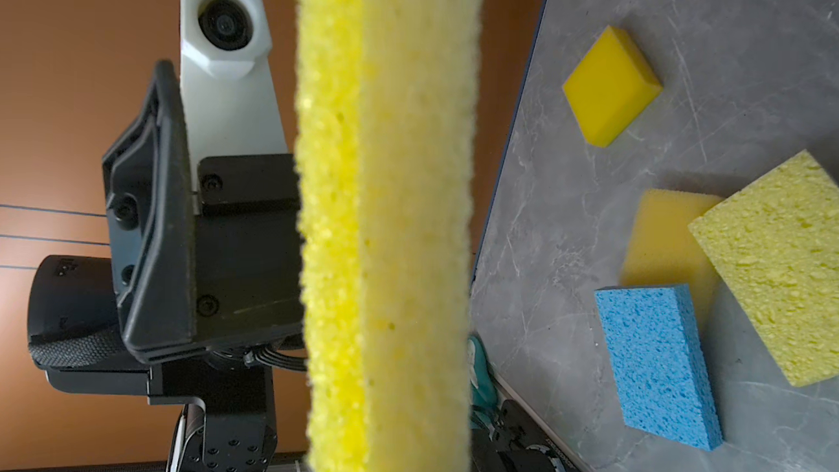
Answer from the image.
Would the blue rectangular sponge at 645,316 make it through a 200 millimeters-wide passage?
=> Yes
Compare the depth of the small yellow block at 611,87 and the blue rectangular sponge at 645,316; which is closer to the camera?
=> The blue rectangular sponge
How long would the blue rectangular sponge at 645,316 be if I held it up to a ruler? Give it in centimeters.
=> Around 12.1 centimeters
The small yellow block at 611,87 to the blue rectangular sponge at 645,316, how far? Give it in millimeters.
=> Around 215 millimeters
